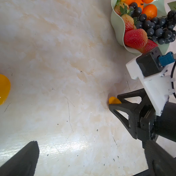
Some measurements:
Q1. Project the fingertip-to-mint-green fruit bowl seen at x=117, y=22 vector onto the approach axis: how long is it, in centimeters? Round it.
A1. 20 centimetres

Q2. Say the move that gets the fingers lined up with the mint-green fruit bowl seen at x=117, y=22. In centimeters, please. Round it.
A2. 6 centimetres right; 9 centimetres up

